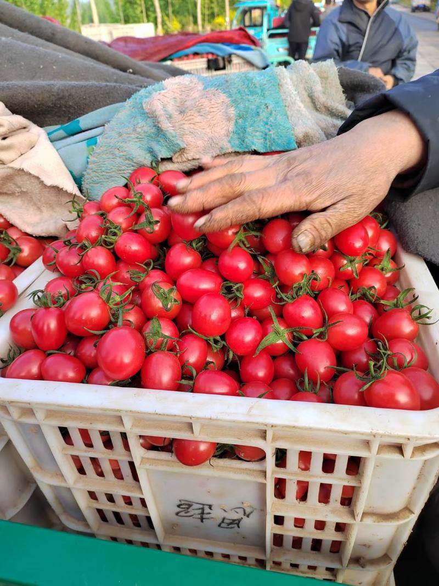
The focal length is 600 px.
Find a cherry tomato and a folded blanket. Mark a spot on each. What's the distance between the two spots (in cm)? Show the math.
Cherry tomato: at (393, 392), depth: about 43.4 cm
Folded blanket: at (218, 120), depth: about 63.9 cm
Gap across the image: about 28.8 cm
Depth gap = 63.9 - 43.4 = 20.5 cm
Total distance = sqrt(gap across the image^2 + depth gap^2) = sqrt(28.8^2 + 20.5^2) = 35.4 cm
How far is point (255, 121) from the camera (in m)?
0.637
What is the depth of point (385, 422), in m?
0.410
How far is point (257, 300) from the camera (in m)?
0.530
